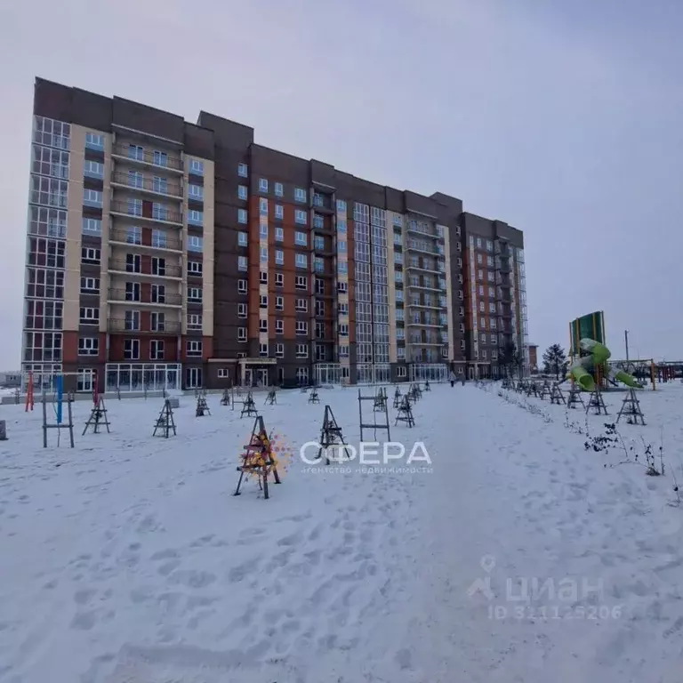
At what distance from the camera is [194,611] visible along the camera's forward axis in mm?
4238

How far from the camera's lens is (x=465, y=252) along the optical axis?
2928 inches

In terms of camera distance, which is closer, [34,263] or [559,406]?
[559,406]

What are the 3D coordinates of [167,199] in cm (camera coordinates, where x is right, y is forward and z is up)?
(-1905, 4494, 1554)

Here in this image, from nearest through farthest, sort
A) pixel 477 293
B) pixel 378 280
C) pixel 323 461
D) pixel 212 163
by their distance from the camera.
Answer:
pixel 323 461 → pixel 212 163 → pixel 378 280 → pixel 477 293

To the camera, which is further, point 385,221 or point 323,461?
point 385,221

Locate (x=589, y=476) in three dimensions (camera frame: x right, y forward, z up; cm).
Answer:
(512, 848, -279)

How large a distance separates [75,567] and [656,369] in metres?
65.1

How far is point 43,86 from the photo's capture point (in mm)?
39094

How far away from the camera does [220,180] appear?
1937 inches

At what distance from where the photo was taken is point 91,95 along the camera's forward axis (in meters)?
41.1

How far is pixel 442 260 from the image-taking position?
232 feet

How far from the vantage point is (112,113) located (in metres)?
41.9

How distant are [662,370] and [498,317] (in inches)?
1151

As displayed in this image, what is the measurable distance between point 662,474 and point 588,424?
7.98 metres

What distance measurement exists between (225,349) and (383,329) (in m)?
24.5

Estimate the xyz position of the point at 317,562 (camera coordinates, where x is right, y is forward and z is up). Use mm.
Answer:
(-312, 5227, -2816)

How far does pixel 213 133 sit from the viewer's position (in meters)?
48.5

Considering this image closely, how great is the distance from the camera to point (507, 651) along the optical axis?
3.62 m

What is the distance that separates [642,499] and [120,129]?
167 ft

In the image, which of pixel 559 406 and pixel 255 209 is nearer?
pixel 559 406

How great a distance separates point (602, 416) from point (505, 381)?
27.7m

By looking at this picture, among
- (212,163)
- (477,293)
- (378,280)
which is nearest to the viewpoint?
(212,163)
